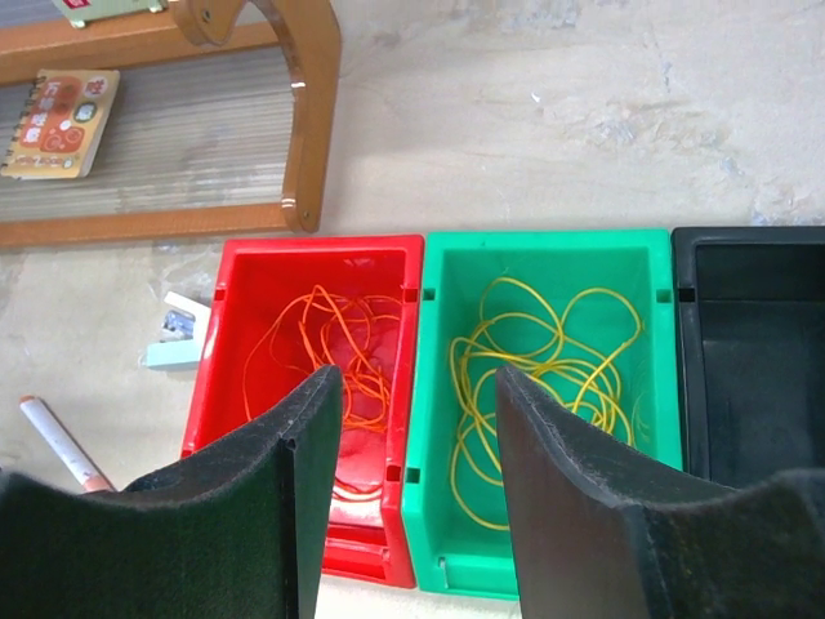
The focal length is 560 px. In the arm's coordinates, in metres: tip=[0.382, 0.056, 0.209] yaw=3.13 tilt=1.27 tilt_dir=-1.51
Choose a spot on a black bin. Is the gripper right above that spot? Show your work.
Black bin: at (820, 306)
Going straight down, the gripper lands at: (500, 460)
Offset right in the picture ≈ 0.184 m
Offset up in the picture ≈ 0.078 m
Picture right, in the arm's axes = (cos(yaw), sin(yaw)) = (cos(3.13), sin(3.13)) = (-1.000, 0.012)
Picture up, in the arm's axes = (-sin(yaw), cos(yaw)) = (-0.012, -1.000)
Move = offset right × picture right + offset up × picture up = 0.184 × (-1.000, 0.012) + 0.078 × (-0.012, -1.000) = (-0.185, -0.076) m
Goal = tip + move = (0.382, 0.056) + (-0.185, -0.076) = (0.197, -0.020) m
Distance to move = √((-0.185)² + (-0.076)²) = 0.200 m
Lined up (within 0.02 m)? 0.200 ≥ 0.02, so no
